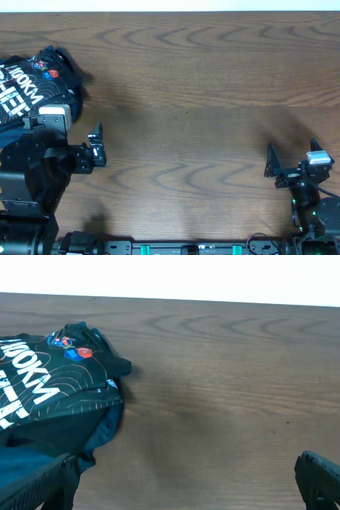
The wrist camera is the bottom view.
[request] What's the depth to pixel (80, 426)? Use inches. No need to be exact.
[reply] Roughly 14in
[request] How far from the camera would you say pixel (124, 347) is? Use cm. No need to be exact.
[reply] Roughly 53cm
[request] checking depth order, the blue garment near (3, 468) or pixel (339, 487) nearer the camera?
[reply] Pixel (339, 487)
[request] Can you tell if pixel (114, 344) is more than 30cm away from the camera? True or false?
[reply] True
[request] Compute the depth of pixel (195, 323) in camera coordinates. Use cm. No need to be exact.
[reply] Roughly 58cm
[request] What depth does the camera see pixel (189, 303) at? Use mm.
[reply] Roughly 628mm
